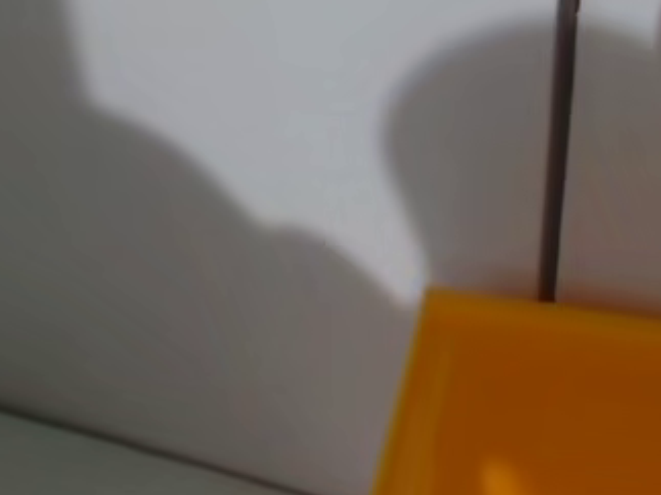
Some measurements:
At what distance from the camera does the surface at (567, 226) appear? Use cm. Somewhere near 30.2 centimetres.
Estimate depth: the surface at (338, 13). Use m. 0.288 metres.
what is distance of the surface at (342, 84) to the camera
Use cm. Estimated at 30.1 centimetres.
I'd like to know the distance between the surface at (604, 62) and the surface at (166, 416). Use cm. roughly 21.8 centimetres
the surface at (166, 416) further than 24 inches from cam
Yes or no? No.
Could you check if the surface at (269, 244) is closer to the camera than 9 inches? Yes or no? No.
